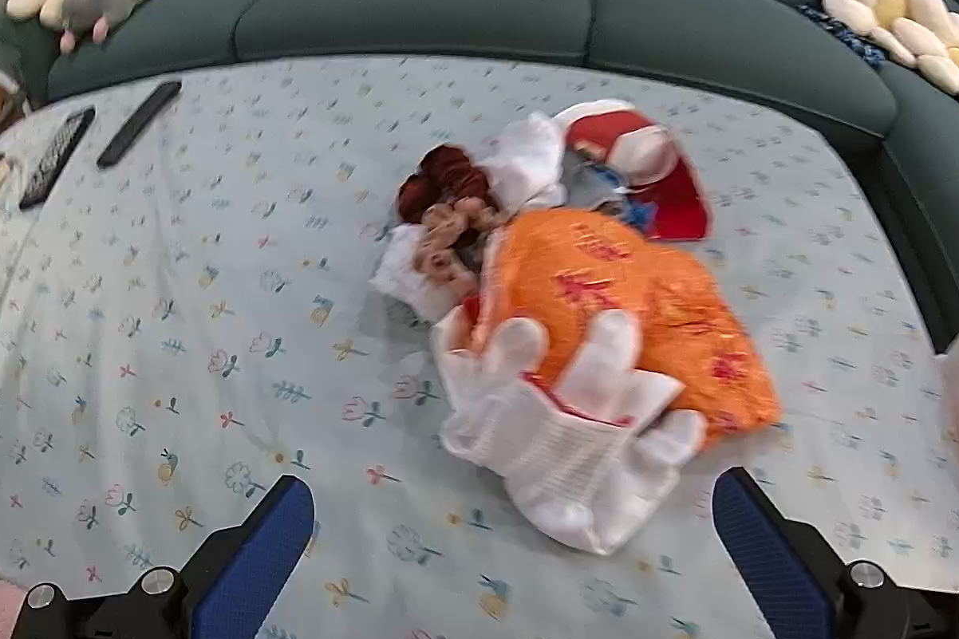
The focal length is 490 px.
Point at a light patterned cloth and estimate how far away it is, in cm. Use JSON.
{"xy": [163, 340], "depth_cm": 26.8}
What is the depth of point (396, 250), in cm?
27.9
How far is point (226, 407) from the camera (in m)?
0.248
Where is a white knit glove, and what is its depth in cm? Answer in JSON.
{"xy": [580, 459], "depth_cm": 21.8}
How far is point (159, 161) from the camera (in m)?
0.371
